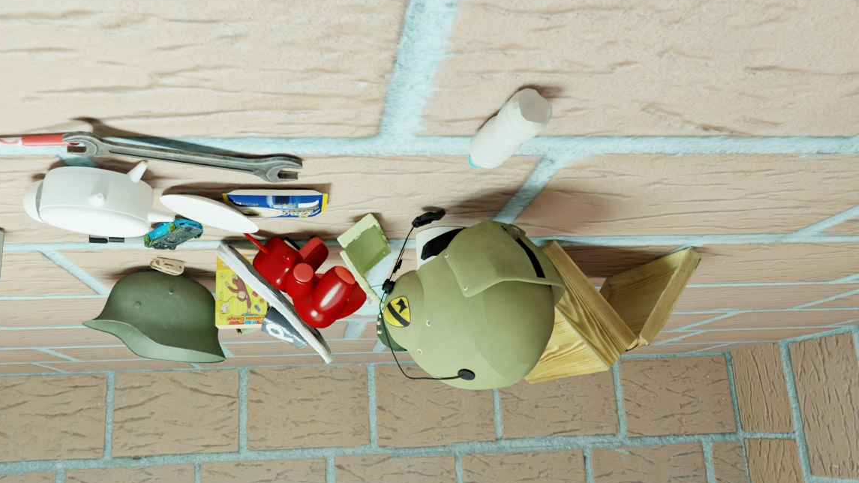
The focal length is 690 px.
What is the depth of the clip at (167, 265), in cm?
123.3
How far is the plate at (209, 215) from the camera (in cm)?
93.1
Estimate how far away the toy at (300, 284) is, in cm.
111.9
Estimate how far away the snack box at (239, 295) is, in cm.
122.5
